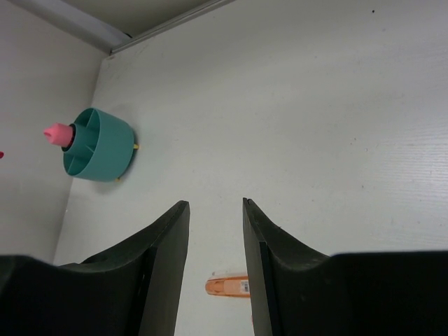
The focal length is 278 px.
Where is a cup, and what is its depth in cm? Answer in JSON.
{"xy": [98, 145], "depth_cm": 51.5}
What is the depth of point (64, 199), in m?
0.76
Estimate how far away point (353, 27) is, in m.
0.37
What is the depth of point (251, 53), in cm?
46.4
